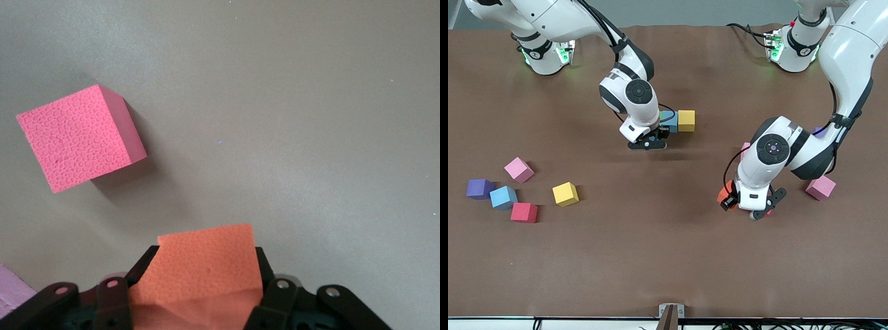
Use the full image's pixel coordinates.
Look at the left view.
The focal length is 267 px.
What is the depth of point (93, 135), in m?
0.186
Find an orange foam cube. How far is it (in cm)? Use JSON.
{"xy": [203, 264], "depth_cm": 12.0}
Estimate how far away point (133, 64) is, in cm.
24.0
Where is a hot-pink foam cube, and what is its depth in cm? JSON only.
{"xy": [79, 138], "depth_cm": 18.6}
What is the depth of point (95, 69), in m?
0.238
